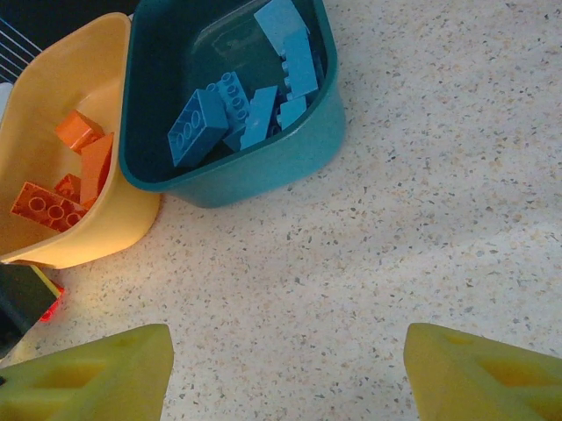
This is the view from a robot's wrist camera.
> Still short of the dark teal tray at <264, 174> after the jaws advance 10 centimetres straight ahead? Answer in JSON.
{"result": true}
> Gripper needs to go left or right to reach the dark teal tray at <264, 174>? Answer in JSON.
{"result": "left"}
